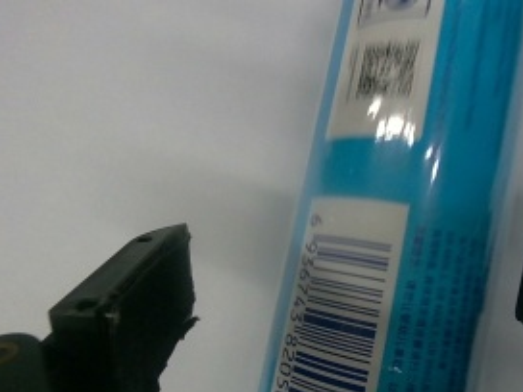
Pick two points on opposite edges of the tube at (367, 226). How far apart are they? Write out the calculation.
True size: about 4.8 cm
Edge pixels: (296, 214), (493, 249)
Size in pixels = sqrt((493 - 296)^2 + (249 - 214)^2) = 200 px
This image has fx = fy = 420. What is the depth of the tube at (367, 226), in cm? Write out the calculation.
Distance from the camera = focal length * true size / size in pixels = 420 * 4.8 / 200 = 10.1 cm
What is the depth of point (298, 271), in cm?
10.3
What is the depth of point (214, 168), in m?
0.164
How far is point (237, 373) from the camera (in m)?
0.153
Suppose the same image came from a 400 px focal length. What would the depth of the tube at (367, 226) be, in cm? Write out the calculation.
Distance from the camera = focal length * true size / size in pixels = 400 * 4.8 / 200 = 9.6 cm
